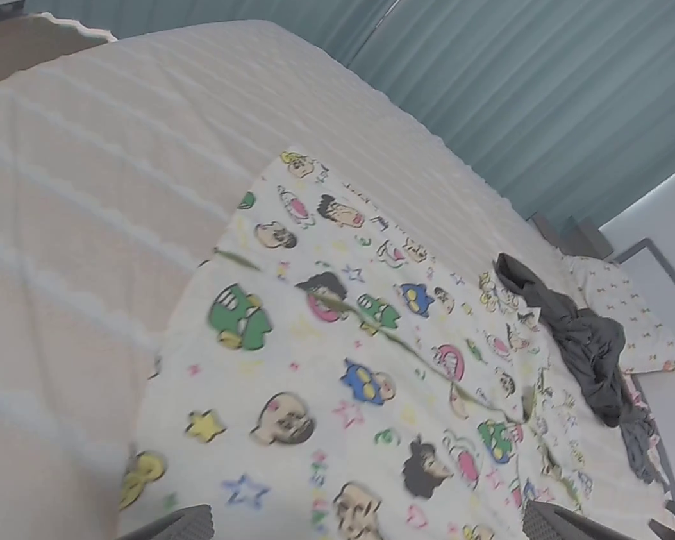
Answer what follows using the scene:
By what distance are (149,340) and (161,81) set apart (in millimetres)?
406

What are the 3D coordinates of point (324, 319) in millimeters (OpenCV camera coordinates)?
(-12, 42, 286)

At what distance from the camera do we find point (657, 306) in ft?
3.894

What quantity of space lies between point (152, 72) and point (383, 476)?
1.896 ft

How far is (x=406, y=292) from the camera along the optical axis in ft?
1.289

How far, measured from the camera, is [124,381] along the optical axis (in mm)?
169

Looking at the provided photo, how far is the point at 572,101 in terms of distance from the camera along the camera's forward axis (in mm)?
1308

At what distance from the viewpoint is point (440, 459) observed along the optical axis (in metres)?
0.251

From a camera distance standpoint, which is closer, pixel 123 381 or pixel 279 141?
pixel 123 381

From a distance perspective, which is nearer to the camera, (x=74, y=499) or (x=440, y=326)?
(x=74, y=499)

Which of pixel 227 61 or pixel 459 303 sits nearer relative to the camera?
pixel 459 303

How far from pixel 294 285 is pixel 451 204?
59.1 centimetres

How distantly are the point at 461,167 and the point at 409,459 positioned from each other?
1187 mm

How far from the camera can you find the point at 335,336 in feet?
0.931

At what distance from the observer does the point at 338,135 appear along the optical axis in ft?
2.069

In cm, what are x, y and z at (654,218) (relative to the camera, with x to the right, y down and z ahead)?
(178.7, -40.6, 145.0)

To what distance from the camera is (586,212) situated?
1.703 meters

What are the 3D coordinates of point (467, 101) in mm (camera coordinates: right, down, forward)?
(564, -784, 1406)

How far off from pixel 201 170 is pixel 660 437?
168.1 cm

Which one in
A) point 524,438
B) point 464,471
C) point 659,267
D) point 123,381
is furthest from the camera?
point 659,267

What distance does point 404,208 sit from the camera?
1.909ft

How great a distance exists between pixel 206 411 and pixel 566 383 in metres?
0.674

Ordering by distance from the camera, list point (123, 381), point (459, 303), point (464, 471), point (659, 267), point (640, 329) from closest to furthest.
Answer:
point (123, 381), point (464, 471), point (459, 303), point (640, 329), point (659, 267)
